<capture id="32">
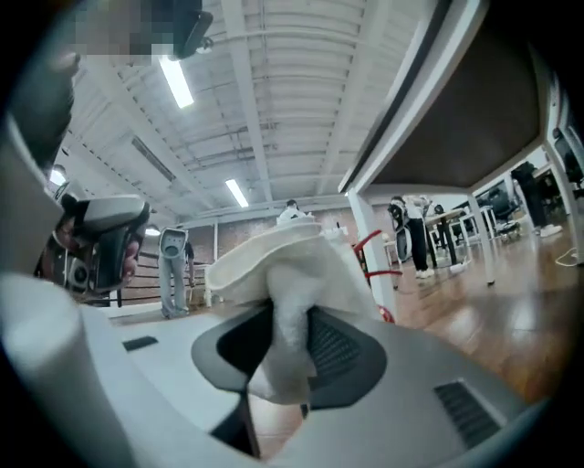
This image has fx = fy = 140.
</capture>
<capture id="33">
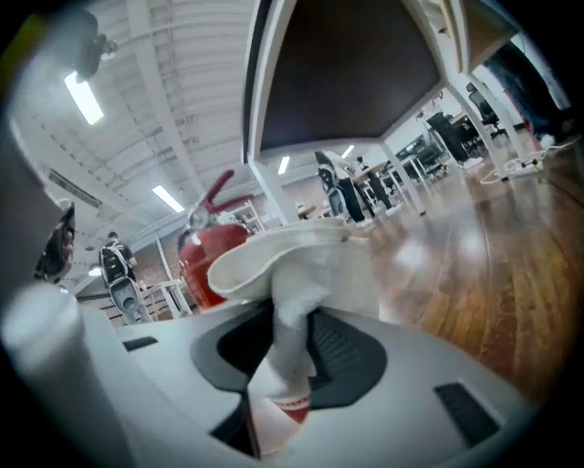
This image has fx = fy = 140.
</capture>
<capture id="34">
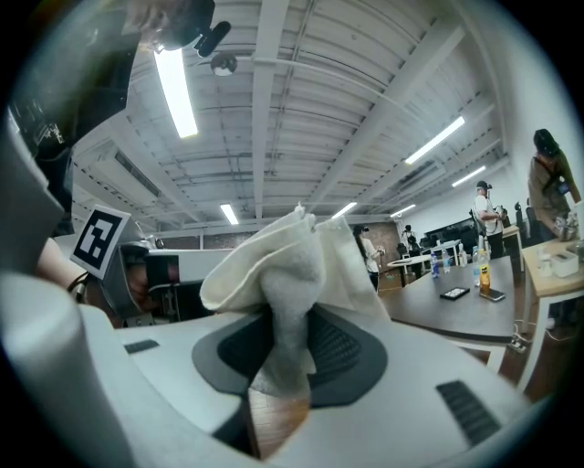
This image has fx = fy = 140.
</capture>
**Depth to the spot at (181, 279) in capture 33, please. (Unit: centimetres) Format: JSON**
{"result_cm": 271}

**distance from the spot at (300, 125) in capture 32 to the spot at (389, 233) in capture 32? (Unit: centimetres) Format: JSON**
{"result_cm": 446}

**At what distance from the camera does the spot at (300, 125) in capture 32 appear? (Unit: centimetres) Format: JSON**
{"result_cm": 220}

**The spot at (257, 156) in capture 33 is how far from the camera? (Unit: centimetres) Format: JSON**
{"result_cm": 48}

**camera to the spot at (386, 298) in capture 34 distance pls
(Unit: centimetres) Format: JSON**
{"result_cm": 80}

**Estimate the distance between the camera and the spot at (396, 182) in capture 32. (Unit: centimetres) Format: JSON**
{"result_cm": 46}

